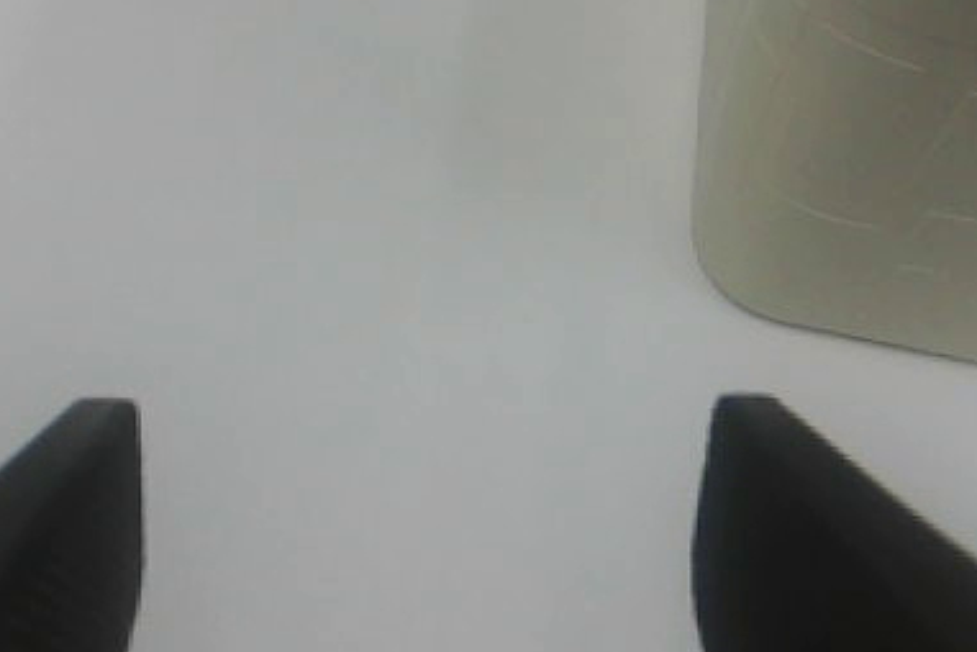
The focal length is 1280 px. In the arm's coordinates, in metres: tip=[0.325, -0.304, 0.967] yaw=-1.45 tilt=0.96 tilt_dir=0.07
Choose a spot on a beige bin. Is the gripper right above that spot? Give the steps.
Beige bin: at (970, 91)
Spot straight below the gripper: below the picture
Offset right in the picture ≈ 0.141 m
Offset up in the picture ≈ 0.138 m
Picture right, in the arm's axes = (cos(yaw), sin(yaw)) = (cos(-1.45), sin(-1.45)) = (0.121, -0.993)
Picture up, in the arm's axes = (-sin(yaw), cos(yaw)) = (0.993, 0.121)
Move = offset right × picture right + offset up × picture up = 0.141 × (0.121, -0.993) + 0.138 × (0.993, 0.121) = (0.154, -0.123) m
New position = tip + move = (0.325, -0.304) + (0.154, -0.123) = (0.479, -0.427) m
Distance to move = √(0.154² + (-0.123)²) = 0.197 m
Lined up (within 0.02 m)? 0.197 ≥ 0.02, so no
